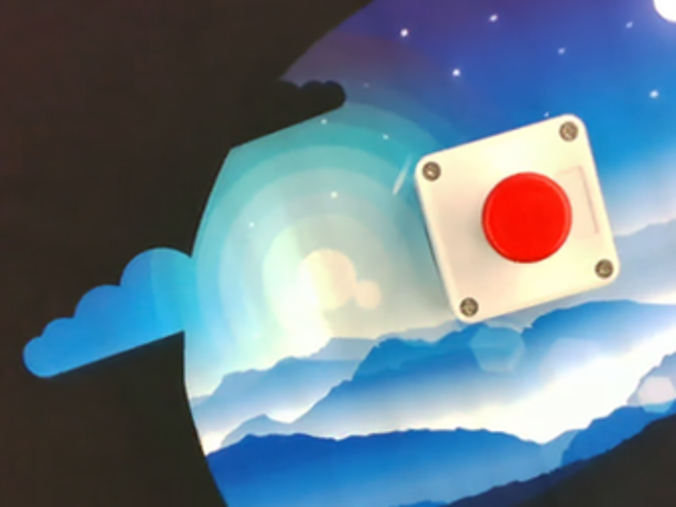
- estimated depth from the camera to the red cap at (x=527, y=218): 0.34 metres
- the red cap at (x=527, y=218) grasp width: 0.03 metres
